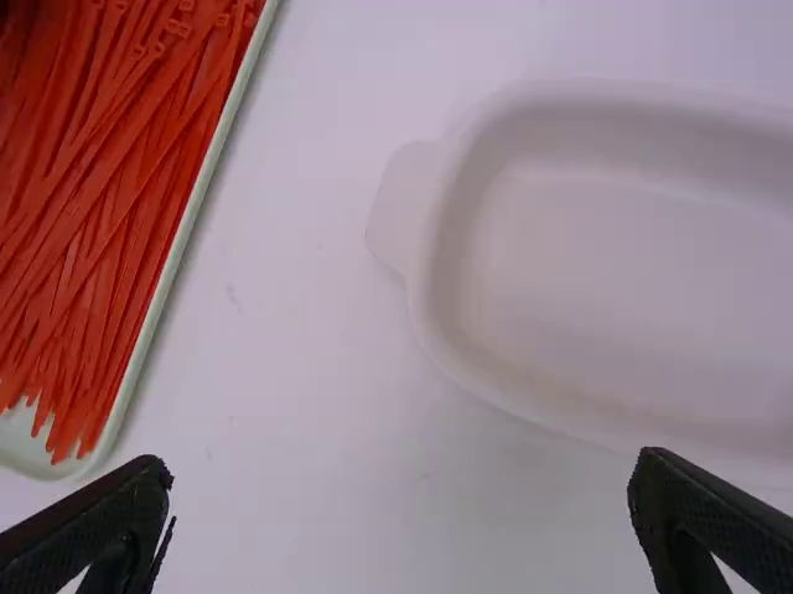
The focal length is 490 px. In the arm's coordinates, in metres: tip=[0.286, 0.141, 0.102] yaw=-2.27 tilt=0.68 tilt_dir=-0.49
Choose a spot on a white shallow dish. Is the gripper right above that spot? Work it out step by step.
White shallow dish: at (607, 274)
Spot straight below the gripper: (453, 438)
Gap right in the picture ≈ 0.075 m
Gap up in the picture ≈ 0.074 m
Picture right, in the arm's axes = (cos(yaw), sin(yaw)) = (cos(-2.27), sin(-2.27)) = (-0.644, -0.765)
Picture up, in the arm's axes = (-sin(yaw), cos(yaw)) = (0.765, -0.644)
Move = gap right × picture right + gap up × picture up = 0.075 × (-0.644, -0.765) + 0.074 × (0.765, -0.644) = (0.008, -0.105) m
New position = tip + move = (0.286, 0.141) + (0.008, -0.105) = (0.294, 0.036) m
Distance to move = √(0.008² + (-0.105)²) = 0.105 m
Lined up (within 0.02 m)? 0.105 ≥ 0.02, so no
